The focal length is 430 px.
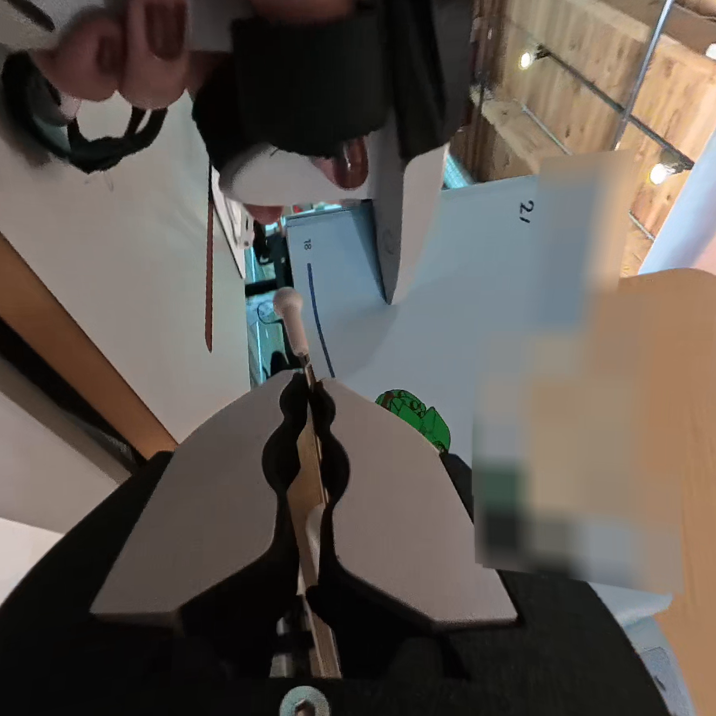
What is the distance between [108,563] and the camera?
6.2 centimetres

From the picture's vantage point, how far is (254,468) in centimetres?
8.5

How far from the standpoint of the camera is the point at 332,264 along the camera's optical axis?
163 mm

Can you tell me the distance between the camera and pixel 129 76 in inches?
4.39

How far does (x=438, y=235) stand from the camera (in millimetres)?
177

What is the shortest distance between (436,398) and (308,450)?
0.052 m

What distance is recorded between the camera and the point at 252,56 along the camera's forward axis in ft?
0.345

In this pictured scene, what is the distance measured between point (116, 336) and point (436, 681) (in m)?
0.264

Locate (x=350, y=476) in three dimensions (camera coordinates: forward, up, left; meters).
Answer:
(0.086, -0.025, 0.002)

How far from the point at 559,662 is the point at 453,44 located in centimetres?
12.4

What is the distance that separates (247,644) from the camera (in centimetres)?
6.5

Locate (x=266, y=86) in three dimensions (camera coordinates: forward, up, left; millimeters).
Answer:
(107, 61, 22)

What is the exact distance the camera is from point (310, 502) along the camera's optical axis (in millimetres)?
151

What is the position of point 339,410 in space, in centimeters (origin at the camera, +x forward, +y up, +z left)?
(10.7, -1.4, 0.5)

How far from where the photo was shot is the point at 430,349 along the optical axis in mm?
171
